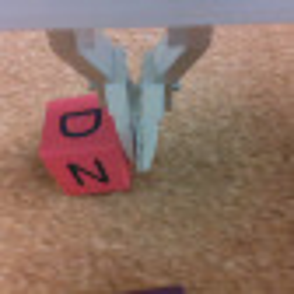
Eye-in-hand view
Depth estimate for the pink block at [82, 148], please. No need to be exact.
Around 16 centimeters
gripper aperture needed for the pink block at [82, 148]? No need to be exact.
Around 3 centimeters
